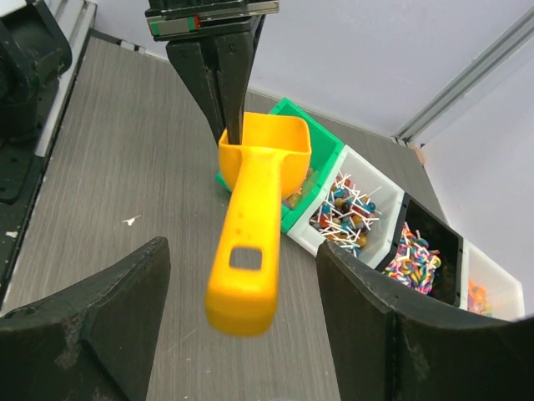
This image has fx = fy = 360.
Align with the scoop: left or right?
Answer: right
